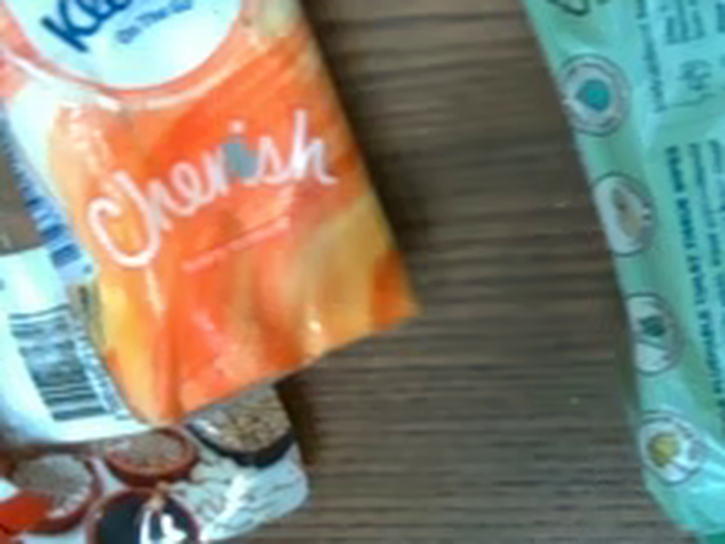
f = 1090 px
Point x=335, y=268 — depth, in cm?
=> 18.2 centimeters
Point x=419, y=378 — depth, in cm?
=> 21.1 centimeters
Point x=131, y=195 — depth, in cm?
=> 16.9 centimeters
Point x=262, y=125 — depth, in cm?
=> 17.8 centimeters
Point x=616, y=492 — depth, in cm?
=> 20.4 centimeters
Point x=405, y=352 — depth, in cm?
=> 21.1 centimeters
